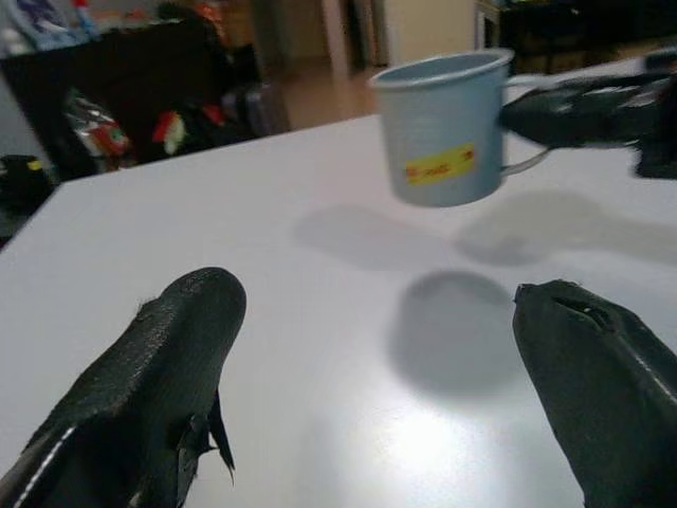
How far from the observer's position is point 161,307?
77 millimetres

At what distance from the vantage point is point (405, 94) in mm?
239

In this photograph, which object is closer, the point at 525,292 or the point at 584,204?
the point at 525,292

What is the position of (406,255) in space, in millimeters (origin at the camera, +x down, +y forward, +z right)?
(2, 357, 53)

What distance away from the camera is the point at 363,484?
0.691ft

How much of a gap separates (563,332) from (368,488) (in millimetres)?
164

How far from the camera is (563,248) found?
0.333 meters

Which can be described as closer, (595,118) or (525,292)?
(525,292)

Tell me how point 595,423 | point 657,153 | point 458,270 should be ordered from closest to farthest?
1. point 595,423
2. point 657,153
3. point 458,270

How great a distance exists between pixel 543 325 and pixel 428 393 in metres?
0.170

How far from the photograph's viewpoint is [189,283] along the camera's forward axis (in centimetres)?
8.4

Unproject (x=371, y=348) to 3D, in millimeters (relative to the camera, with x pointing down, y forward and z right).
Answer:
(62, 279, 19)

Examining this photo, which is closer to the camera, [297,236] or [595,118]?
[595,118]

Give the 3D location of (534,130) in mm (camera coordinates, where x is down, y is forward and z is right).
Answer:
(-67, 236, 106)

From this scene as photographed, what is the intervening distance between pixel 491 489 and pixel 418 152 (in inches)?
7.03

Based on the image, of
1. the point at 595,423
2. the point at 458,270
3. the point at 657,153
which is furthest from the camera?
the point at 458,270

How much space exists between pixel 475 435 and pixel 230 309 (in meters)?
0.177

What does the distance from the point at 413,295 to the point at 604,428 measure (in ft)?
0.804

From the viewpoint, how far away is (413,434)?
0.226 metres

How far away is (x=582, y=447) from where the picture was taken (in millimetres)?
76

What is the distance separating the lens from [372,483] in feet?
0.690

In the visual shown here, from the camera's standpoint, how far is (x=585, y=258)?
319 mm

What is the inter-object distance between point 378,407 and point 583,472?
6.90 inches
